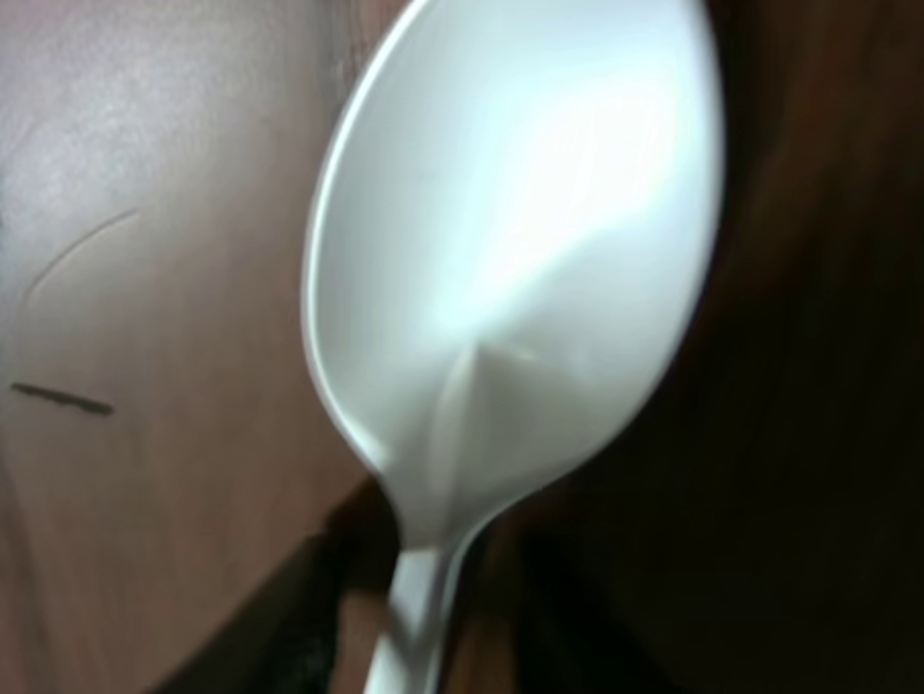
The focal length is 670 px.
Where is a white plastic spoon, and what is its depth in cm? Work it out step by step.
Location: (519, 203)
Opposite edges: (304, 334), (680, 334)
Size in pixels = 680 - 304 = 376 px
True size ≈ 4.1 cm
Depth = focal length * true size / size in pixels = 670 * 4.1 / 376 = 7.3 cm
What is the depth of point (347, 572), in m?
0.099
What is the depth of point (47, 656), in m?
0.115
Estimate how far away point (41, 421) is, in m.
0.091
